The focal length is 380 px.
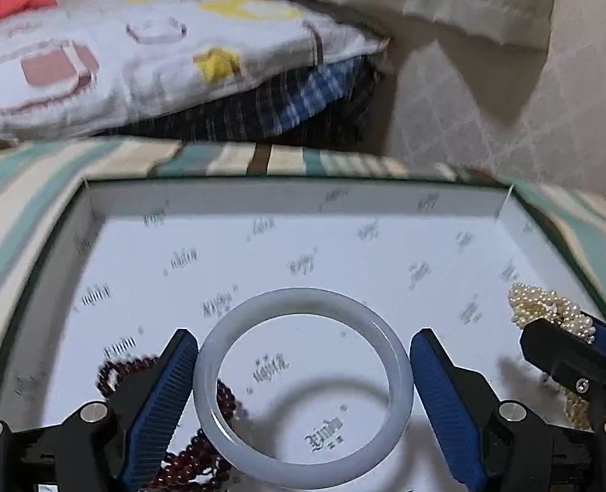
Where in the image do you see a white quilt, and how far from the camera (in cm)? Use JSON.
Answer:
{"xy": [69, 75], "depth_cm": 46.8}

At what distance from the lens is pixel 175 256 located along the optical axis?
228 mm

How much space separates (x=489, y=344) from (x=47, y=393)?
240 millimetres

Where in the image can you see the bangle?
(301, 391)

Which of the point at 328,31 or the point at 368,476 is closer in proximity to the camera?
the point at 368,476

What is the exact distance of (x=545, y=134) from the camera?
0.67 meters

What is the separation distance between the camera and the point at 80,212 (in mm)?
221

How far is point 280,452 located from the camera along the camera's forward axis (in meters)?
0.15

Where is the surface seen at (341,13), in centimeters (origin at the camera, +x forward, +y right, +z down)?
(84.4, 9.7, -59.1)

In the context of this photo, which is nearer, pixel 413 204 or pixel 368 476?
pixel 368 476

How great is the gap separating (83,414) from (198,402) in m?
0.04

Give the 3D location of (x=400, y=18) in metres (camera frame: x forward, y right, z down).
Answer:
(0.775, 0.231, -0.540)

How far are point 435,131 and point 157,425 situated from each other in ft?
3.03

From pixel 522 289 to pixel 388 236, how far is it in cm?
12.5

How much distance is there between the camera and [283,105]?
0.73 m

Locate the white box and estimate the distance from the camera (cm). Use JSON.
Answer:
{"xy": [106, 237], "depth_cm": 23.4}

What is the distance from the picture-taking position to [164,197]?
0.805 ft

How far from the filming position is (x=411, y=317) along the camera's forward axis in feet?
0.69

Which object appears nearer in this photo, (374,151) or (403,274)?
(403,274)

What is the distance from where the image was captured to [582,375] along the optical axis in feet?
0.32
